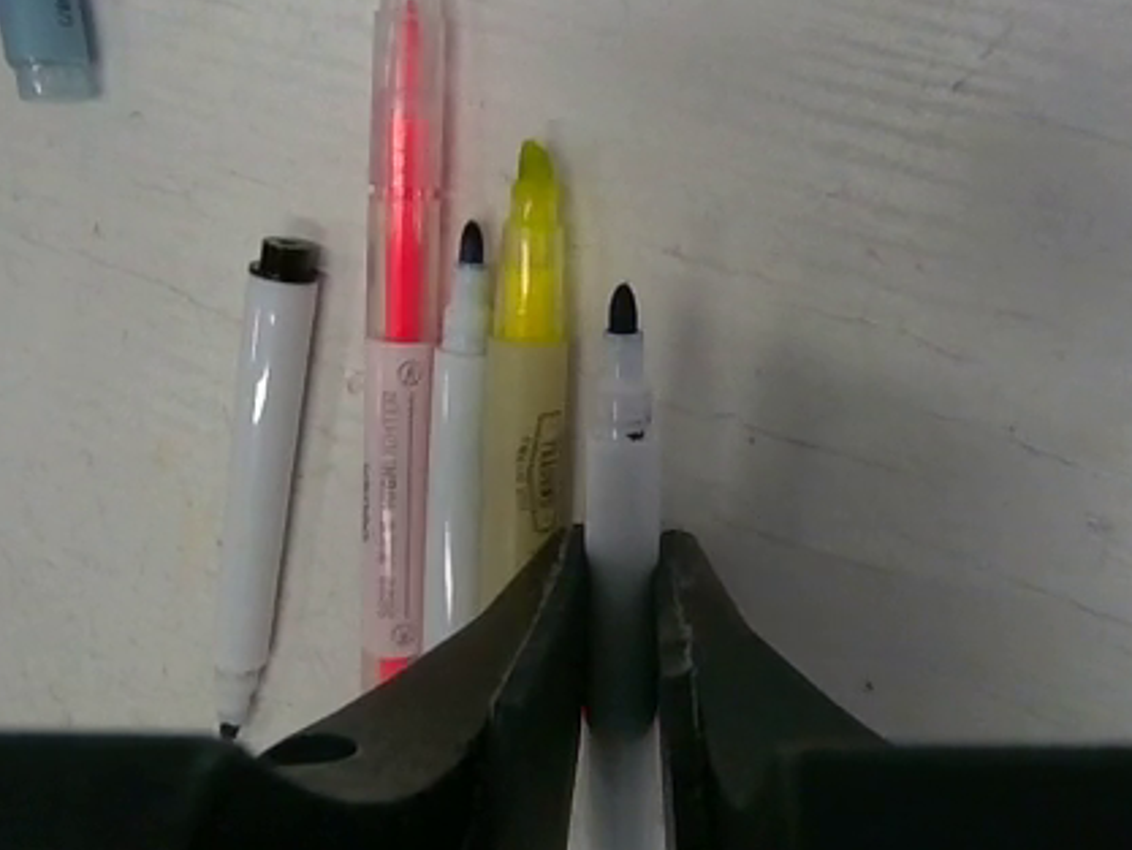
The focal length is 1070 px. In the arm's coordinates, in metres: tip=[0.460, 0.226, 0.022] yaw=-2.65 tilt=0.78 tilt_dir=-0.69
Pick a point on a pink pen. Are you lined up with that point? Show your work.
Pink pen: at (405, 194)
Spot straight below the gripper: (623, 558)
Error right in the picture ≈ -0.031 m
Error up in the picture ≈ 0.050 m
Picture right, in the arm's axes = (cos(yaw), sin(yaw)) = (cos(-2.65), sin(-2.65)) = (-0.882, -0.472)
Picture up, in the arm's axes = (-sin(yaw), cos(yaw)) = (0.472, -0.882)
Move = error right × picture right + error up × picture up = -0.031 × (-0.882, -0.472) + 0.050 × (0.472, -0.882) = (0.051, -0.029) m
Goal = tip + move = (0.460, 0.226) + (0.051, -0.029) = (0.511, 0.197) m
Length of the move = √(0.051² + (-0.029)²) = 0.059 m
Lined up (within 0.02 m)? 0.059 ≥ 0.02, so no
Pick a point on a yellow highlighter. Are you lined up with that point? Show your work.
Yellow highlighter: at (525, 465)
Spot straight below the gripper: (623, 558)
Error right in the picture ≈ -0.014 m
Error up in the picture ≈ 0.013 m
Picture right, in the arm's axes = (cos(yaw), sin(yaw)) = (cos(-2.65), sin(-2.65)) = (-0.882, -0.472)
Picture up, in the arm's axes = (-sin(yaw), cos(yaw)) = (0.472, -0.882)
Move = error right × picture right + error up × picture up = -0.014 × (-0.882, -0.472) + 0.013 × (0.472, -0.882) = (0.018, -0.005) m
Goal = tip + move = (0.460, 0.226) + (0.018, -0.005) = (0.478, 0.221) m
Length of the move = √(0.018² + (-0.005)²) = 0.019 m
Lined up (within 0.02 m)? 0.019 < 0.02, so yes
